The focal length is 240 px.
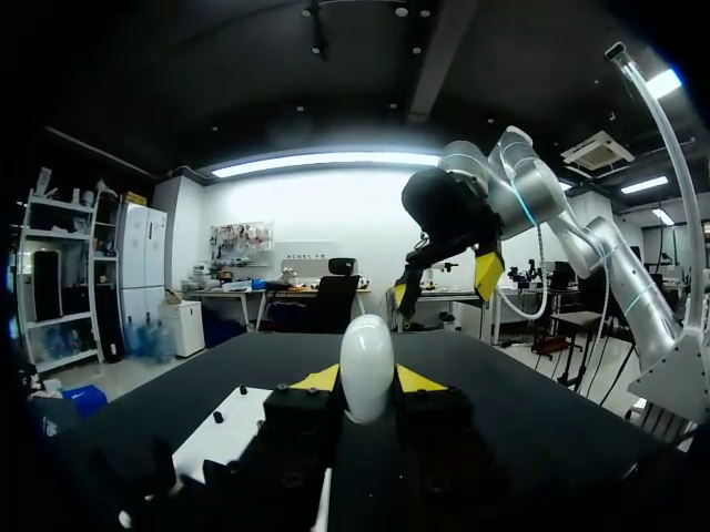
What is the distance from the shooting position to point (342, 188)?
314.3 cm

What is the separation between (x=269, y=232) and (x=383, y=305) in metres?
1.902

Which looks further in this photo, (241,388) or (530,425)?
(241,388)

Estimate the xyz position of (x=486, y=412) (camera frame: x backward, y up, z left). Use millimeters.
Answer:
(-242, -175, -150)

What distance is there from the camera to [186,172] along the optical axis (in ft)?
8.272

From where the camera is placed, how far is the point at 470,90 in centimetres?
210.4

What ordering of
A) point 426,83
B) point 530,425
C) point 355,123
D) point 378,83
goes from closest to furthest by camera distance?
point 530,425 → point 426,83 → point 378,83 → point 355,123

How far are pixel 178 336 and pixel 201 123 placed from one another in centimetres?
310.3

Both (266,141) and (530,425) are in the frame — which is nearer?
(530,425)

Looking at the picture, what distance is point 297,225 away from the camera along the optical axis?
309.7 centimetres

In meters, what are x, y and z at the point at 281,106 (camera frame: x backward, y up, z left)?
(-2.399, 2.373, 1.240)

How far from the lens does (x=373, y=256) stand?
122.13 inches

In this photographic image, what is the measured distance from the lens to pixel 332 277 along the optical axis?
2.013 m

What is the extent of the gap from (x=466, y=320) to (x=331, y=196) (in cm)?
257.4

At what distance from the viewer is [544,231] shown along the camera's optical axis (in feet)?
10.335

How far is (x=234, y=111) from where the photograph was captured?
89.05 inches

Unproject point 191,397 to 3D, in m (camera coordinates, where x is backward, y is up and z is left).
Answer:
(-0.239, -0.178, 0.270)

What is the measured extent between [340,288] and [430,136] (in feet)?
8.249

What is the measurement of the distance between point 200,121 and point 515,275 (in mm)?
5073

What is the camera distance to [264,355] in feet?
1.524

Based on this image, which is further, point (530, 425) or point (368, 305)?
point (368, 305)

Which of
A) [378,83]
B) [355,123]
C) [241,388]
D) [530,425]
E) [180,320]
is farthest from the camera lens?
[355,123]

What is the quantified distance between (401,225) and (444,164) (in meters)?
2.864
